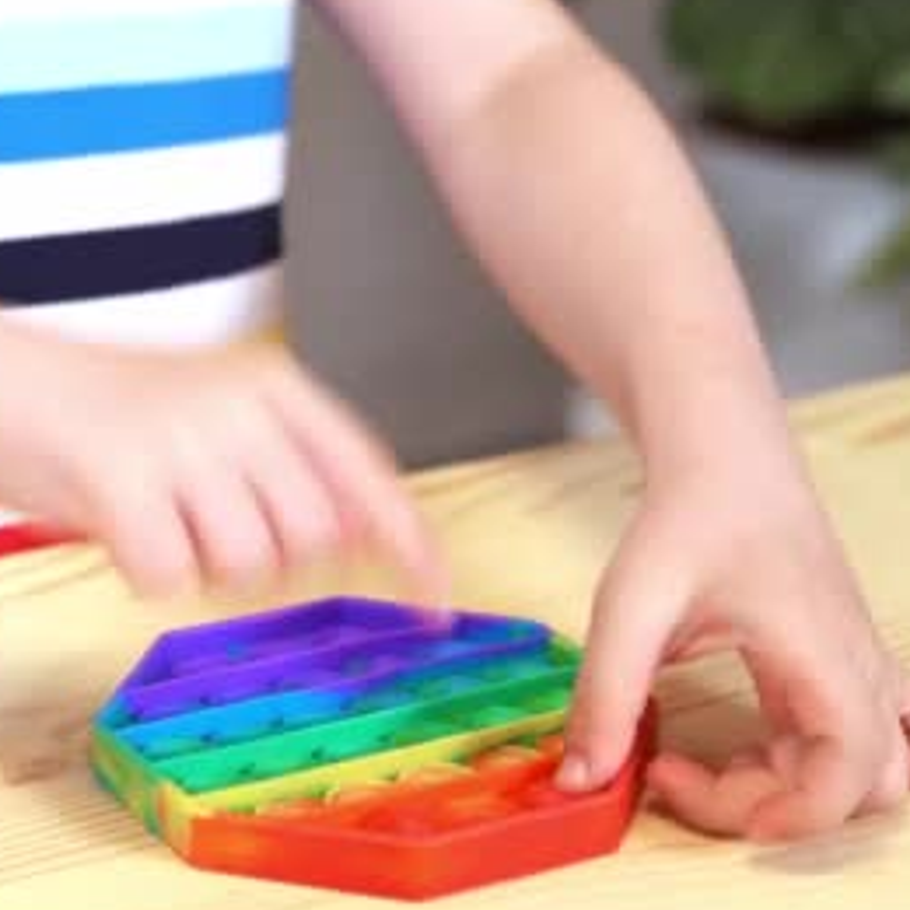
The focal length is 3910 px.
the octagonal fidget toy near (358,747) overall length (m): 0.123
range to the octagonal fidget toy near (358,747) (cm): 89.3
